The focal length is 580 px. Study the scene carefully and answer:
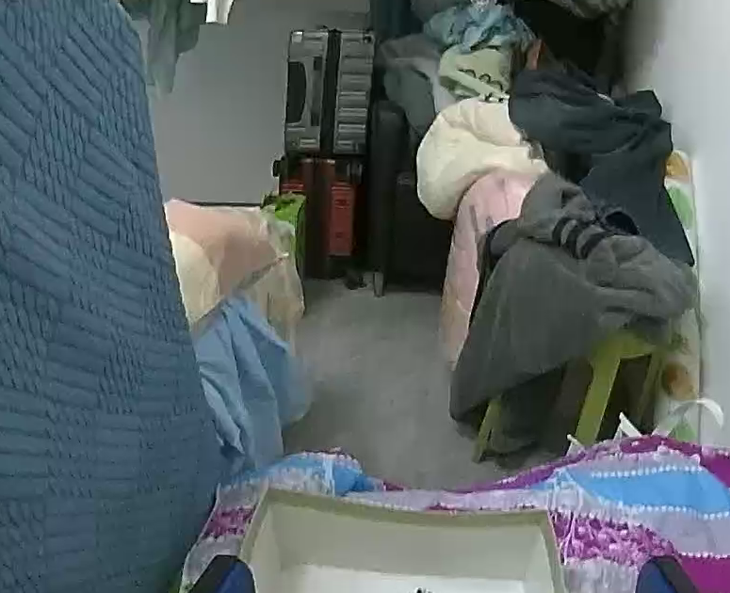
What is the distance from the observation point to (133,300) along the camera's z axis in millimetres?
428

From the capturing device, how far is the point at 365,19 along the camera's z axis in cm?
211.5

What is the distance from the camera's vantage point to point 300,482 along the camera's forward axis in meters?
0.546

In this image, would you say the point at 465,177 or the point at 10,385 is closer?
the point at 10,385

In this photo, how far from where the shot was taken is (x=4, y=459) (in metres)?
0.263

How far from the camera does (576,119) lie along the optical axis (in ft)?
3.963

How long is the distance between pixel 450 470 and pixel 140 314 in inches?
37.16

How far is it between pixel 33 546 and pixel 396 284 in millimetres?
1721

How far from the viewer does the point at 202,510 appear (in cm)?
53.1

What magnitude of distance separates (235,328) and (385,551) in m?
0.356

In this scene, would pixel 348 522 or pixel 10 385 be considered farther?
pixel 348 522

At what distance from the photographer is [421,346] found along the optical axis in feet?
5.481

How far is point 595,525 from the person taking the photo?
0.536 m

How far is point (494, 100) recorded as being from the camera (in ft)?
4.625

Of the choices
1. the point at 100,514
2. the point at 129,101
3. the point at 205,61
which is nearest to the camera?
the point at 100,514

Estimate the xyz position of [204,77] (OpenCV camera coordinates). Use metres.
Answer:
(-0.682, -0.932, 2.263)

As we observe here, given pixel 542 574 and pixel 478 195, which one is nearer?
pixel 542 574

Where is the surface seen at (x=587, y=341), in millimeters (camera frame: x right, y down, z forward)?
(364, 67, 907)

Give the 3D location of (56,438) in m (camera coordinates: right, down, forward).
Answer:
(-0.194, 0.078, 0.318)

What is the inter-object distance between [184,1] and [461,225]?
3.898 ft

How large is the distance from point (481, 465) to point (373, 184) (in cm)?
93.2

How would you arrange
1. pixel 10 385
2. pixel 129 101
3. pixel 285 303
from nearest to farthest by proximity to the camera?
pixel 10 385, pixel 129 101, pixel 285 303

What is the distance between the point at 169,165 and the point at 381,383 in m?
1.573
